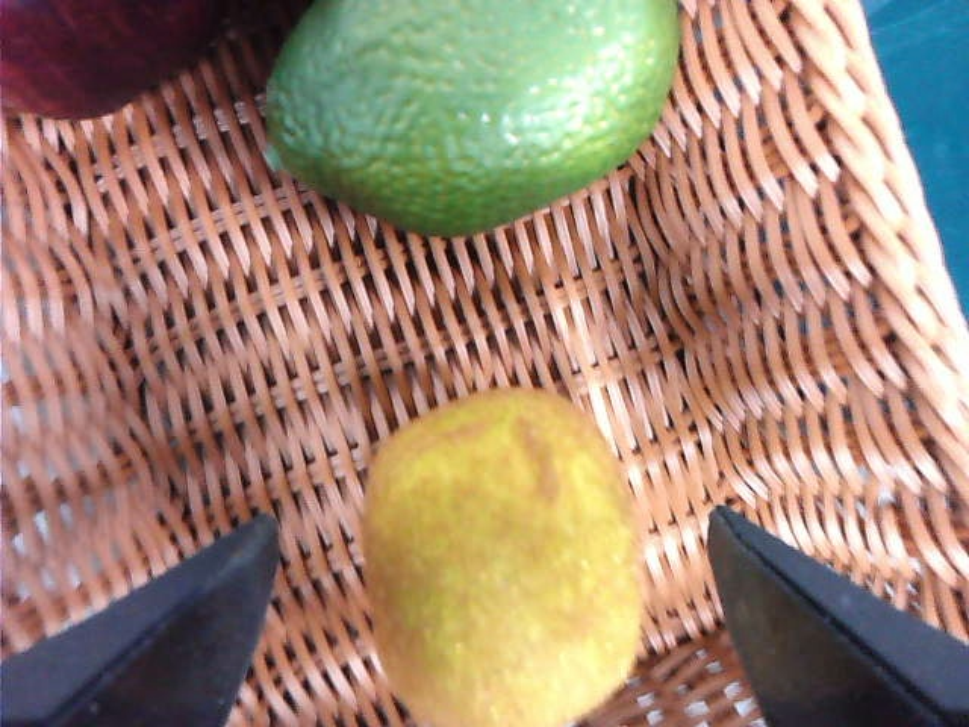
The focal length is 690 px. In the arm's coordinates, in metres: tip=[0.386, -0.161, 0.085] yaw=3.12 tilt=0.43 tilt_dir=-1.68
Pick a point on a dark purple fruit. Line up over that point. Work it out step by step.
Dark purple fruit: pixel (79, 56)
Going straight down, the gripper lands at: (501, 529)
Gap right in the image ≈ -0.079 m
Gap up in the image ≈ 0.087 m
Image right, in the arm's axes = (cos(yaw), sin(yaw)) = (cos(3.12), sin(3.12)) = (-1.000, 0.022)
Image up, in the arm's axes = (-sin(yaw), cos(yaw)) = (-0.022, -1.000)
Move = gap right * image right + gap up * image up = -0.079 * (-1.000, 0.022) + 0.087 * (-0.022, -1.000) = (0.077, -0.089) m
Target = tip + move = (0.386, -0.161) + (0.077, -0.089) = (0.463, -0.250) m
Length of the move = sqrt(0.077^2 + (-0.089)^2) = 0.118 m
Lined up already (within 0.02 m)? 0.118 >= 0.02, so no
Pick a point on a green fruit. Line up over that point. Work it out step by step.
Green fruit: pixel (445, 117)
Going straight down, the gripper lands at: (501, 529)
Gap right in the image ≈ -0.010 m
Gap up in the image ≈ 0.072 m
Image right, in the arm's axes = (cos(yaw), sin(yaw)) = (cos(3.12), sin(3.12)) = (-1.000, 0.022)
Image up, in the arm's axes = (-sin(yaw), cos(yaw)) = (-0.022, -1.000)
Move = gap right * image right + gap up * image up = -0.010 * (-1.000, 0.022) + 0.072 * (-0.022, -1.000) = (0.008, -0.072) m
Target = tip + move = (0.386, -0.161) + (0.008, -0.072) = (0.394, -0.233) m
Length of the move = sqrt(0.008^2 + (-0.072)^2) = 0.072 m
Lined up already (within 0.02 m)? 0.072 >= 0.02, so no
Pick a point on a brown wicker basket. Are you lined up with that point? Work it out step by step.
Brown wicker basket: pixel (220, 333)
Going straight down, the gripper lands at: (501, 529)
Gap right in the image ≈ -0.067 m
Gap up in the image ≈ 0.040 m
Image right, in the arm's axes = (cos(yaw), sin(yaw)) = (cos(3.12), sin(3.12)) = (-1.000, 0.022)
Image up, in the arm's axes = (-sin(yaw), cos(yaw)) = (-0.022, -1.000)
Move = gap right * image right + gap up * image up = -0.067 * (-1.000, 0.022) + 0.040 * (-0.022, -1.000) = (0.066, -0.041) m
Target = tip + move = (0.386, -0.161) + (0.066, -0.041) = (0.452, -0.202) m
Length of the move = sqrt(0.066^2 + (-0.041)^2) = 0.078 m
Lined up (within 0.02 m)? 0.078 >= 0.02, so no
